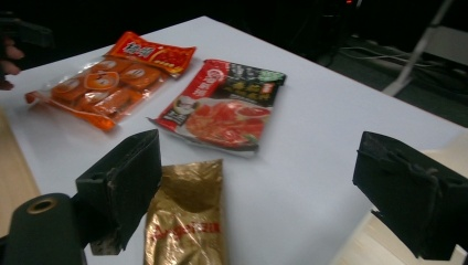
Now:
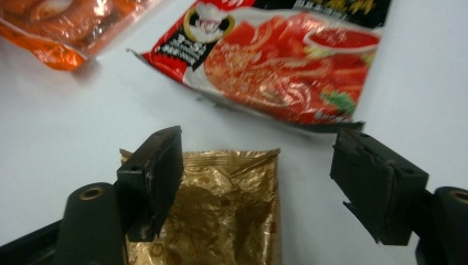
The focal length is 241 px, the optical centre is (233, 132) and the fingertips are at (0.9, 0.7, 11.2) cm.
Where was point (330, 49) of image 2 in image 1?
[246, 116]
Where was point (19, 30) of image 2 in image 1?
[70, 109]
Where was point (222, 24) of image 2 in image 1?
[193, 106]
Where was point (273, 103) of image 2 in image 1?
[219, 139]
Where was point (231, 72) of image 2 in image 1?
[199, 127]
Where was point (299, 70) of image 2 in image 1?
[231, 125]
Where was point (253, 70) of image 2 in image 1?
[209, 126]
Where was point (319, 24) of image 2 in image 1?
[242, 105]
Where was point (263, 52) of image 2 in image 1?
[214, 118]
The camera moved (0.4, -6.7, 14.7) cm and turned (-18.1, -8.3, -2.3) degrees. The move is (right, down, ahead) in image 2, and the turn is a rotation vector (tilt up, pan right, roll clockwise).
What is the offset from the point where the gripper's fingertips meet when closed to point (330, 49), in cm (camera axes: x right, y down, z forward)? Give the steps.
In image 1: (246, 116)
Lens distortion: small
Without the rotation = (246, 116) rotated by (18.1, 8.3, 2.3) degrees = (287, 35)
Shift in x = 287 - 330 = -43 px
Pixels from centre = 287 - 233 = 54 px
Depth = (focal length · move right - pixels from centre · move ahead) / shift = (241 · 0.4 - 54 · 14.7) / (-43) = (96.4 - 793.8) / (-43) = -697.4 / (-43) = 16.2 cm
Right of the camera = (x - centre x) · depth / focal length = (330 - 233) · 16.2 / 241 = 6.5 cm
Down from the camera = (y - centre y) · depth / focal length = (49 - 132) · 16.2 / 241 = -5.6 cm
Offset = (right, down, depth) - fingertips = (6.5, -5.6, 16.2) - (0.9, 0.7, 11.2) = (5.6, -6.3, 5.0) cm
If I closed now, would that point be between the fingertips? no
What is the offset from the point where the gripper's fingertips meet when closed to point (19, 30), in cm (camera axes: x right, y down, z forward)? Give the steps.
In image 1: (70, 109)
Lens distortion: small
Without the rotation = (70, 109) rotated by (18.1, 8.3, 2.3) degrees = (108, 26)
Shift in x = 108 - 19 = 89 px
Pixels from centre = 108 - 233 = -125 px
Depth = (focal length · move right - pixels from centre · move ahead) / shift = (241 · 0.4 - (-125) · 14.7) / 89 = (96.4 - (-1837.5)) / 89 = 1933.9 / 89 = 21.7 cm
Right of the camera ≈ -19.4 cm
Down from the camera ≈ -9.3 cm
Offset = (right, down, depth) - fingertips = (-19.4, -9.3, 21.7) - (0.9, 0.7, 11.2) = (-20.3, -10.0, 10.5) cm
If I closed now, would that point be between the fingertips? no
